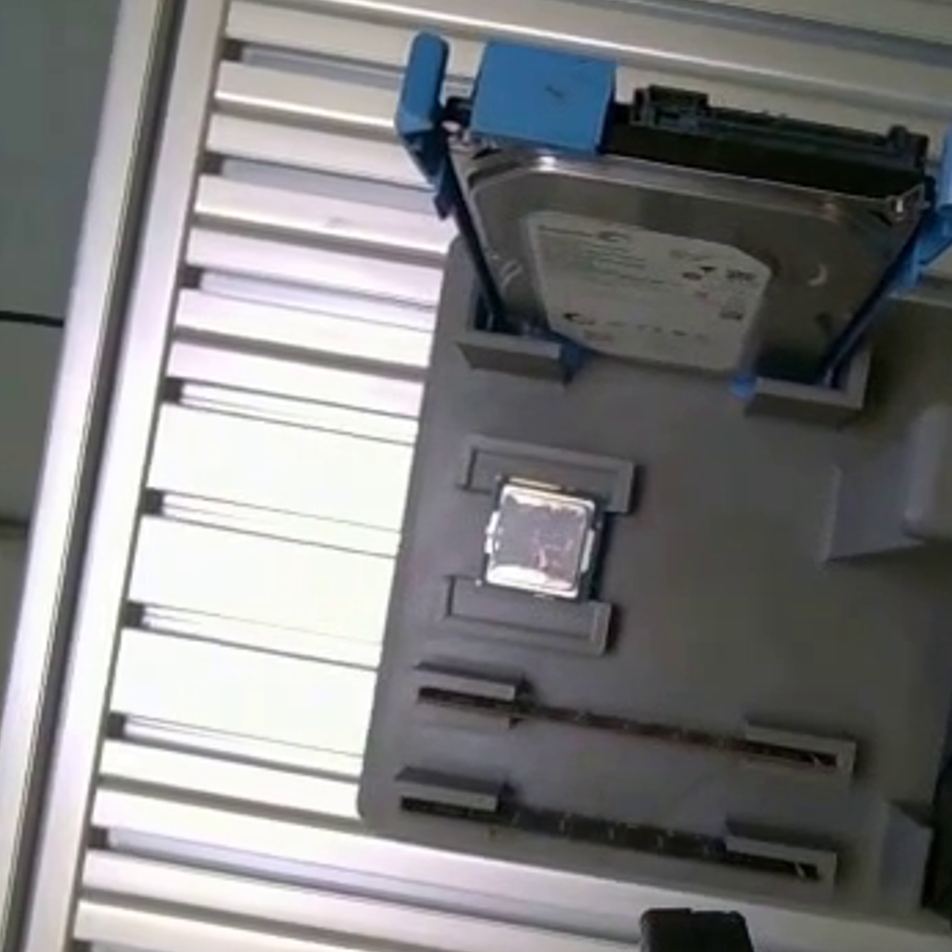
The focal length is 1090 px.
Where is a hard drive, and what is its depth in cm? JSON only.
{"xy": [661, 226], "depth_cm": 24.3}
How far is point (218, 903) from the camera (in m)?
0.376
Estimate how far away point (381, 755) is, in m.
0.367
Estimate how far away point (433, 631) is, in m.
0.365
